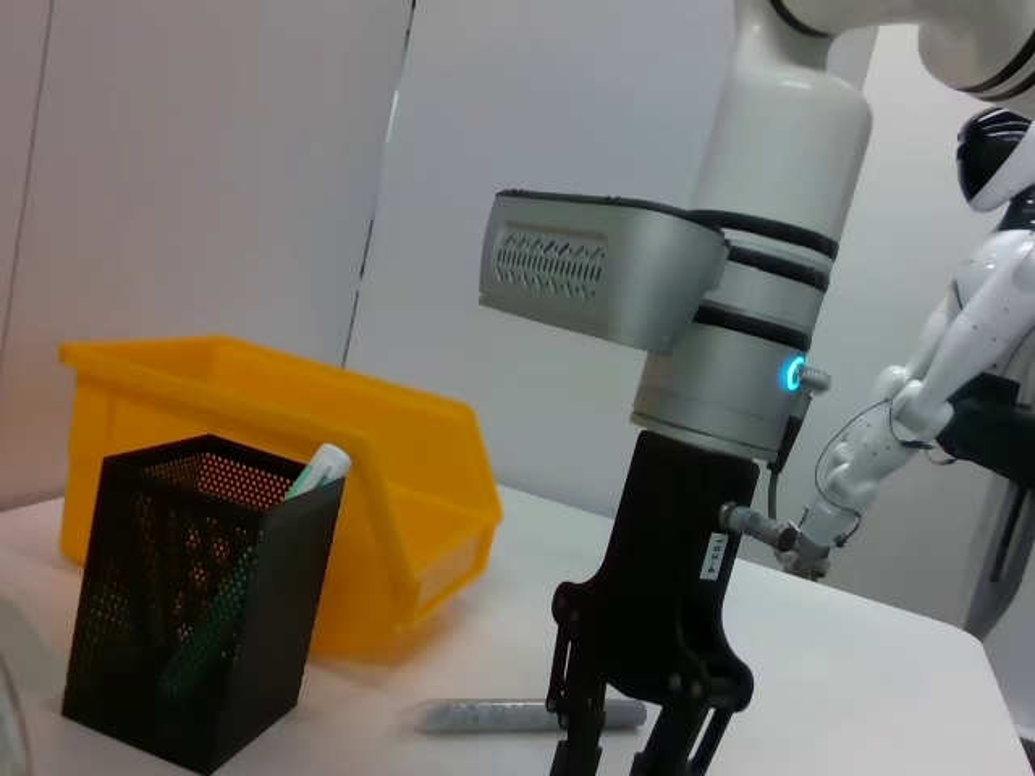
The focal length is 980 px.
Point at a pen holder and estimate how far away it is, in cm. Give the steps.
Location: (194, 621)
Edge pixels: (85, 571), (314, 620)
Apparent span = sqrt((314 - 85)^2 + (620 - 571)^2) = 234 px
Real span ≈ 9.6 cm
Distance from the camera = focal length * real span / apparent span = 980 * 9.6 / 234 = 40.2 cm
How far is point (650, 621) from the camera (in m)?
0.344
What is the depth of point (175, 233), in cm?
68.0
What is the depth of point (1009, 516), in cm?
195.4
